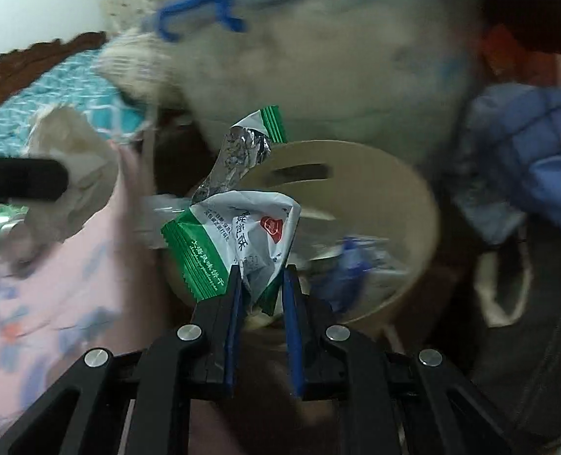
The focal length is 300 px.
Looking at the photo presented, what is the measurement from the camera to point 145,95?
0.496 meters

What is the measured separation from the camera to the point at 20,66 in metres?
1.311

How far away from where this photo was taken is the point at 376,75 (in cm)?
23.1

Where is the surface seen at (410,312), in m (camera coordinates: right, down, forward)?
(0.172, 0.114, 0.364)

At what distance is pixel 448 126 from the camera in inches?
13.86

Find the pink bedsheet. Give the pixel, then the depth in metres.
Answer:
(17, 306), 0.198 metres

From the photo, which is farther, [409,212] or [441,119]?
[441,119]

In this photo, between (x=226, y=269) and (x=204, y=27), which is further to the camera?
(x=204, y=27)

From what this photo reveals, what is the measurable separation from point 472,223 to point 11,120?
7.156 feet

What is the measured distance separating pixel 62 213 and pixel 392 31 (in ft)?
0.843

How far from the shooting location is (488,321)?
319mm

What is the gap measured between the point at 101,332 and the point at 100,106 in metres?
0.688

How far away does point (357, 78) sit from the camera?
9.53 inches

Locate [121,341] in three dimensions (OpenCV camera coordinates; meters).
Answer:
(-0.093, 0.070, 0.154)

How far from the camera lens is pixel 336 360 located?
0.076m

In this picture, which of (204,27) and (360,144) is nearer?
(360,144)

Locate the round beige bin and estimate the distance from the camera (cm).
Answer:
(409,194), 24.5 cm

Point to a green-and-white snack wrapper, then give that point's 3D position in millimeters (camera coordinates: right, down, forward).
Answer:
(232, 237), at (-21, 5, 133)

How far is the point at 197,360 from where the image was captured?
0.073 m

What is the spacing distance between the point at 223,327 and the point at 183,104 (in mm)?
559
